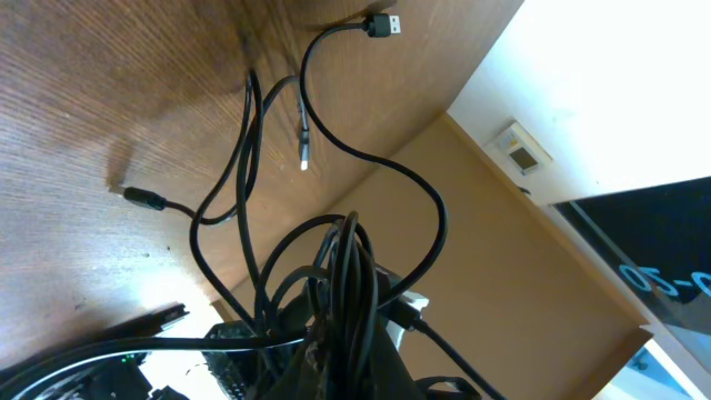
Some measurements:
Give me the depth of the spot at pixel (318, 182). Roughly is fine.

Maybe 0.57 m.

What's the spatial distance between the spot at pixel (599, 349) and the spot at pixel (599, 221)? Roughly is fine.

It comes to 0.34 m.

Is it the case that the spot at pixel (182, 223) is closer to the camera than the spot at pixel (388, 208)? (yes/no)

Yes.

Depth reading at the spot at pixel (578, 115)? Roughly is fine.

That's 0.64 m.

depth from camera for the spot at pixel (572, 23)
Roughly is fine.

About 0.52 m.

